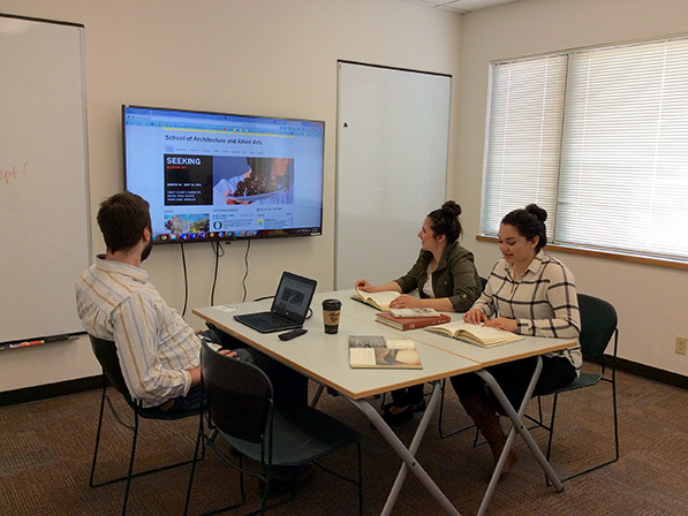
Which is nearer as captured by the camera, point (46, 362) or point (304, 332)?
point (304, 332)

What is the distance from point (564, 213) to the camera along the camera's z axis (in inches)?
187

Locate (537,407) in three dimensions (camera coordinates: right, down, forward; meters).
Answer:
(1.20, 0.93, 3.71)

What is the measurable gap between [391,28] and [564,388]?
10.8 ft

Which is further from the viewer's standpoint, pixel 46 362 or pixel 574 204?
pixel 574 204

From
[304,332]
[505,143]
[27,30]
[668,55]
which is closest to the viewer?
[304,332]

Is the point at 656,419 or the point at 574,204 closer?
the point at 656,419

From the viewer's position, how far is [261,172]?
13.8 ft

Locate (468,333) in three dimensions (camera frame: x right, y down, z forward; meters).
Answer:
(0.53, 0.32, 2.56)

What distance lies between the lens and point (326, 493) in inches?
106

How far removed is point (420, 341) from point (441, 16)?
3.63 m

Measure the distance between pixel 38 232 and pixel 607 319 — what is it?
3141 millimetres

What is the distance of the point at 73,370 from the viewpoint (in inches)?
147

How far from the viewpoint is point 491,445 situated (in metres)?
2.79

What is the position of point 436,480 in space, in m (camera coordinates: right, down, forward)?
(0.44, 1.05, 2.82)

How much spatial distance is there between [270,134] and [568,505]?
294 cm

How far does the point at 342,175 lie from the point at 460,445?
92.4 inches

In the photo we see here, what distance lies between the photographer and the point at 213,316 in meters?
2.89

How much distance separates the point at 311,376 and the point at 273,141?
247cm

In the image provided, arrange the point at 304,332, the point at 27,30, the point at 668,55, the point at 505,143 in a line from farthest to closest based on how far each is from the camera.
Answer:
the point at 505,143 > the point at 668,55 > the point at 27,30 > the point at 304,332

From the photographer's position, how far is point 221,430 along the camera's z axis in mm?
2139

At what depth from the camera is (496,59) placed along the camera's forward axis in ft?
16.7

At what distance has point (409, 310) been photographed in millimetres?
2890
